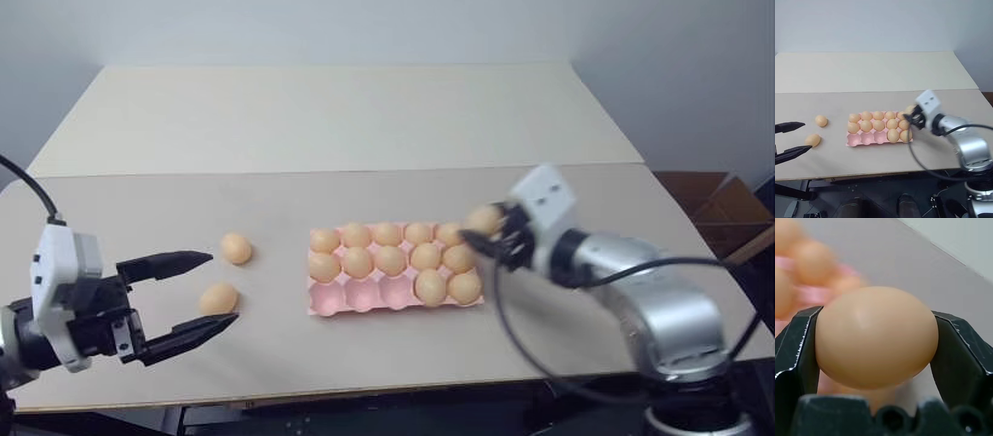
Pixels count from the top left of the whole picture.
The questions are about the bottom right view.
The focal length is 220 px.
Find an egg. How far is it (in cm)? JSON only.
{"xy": [876, 335], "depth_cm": 7.2}
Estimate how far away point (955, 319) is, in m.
0.079
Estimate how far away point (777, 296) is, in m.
0.159
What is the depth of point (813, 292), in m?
0.179
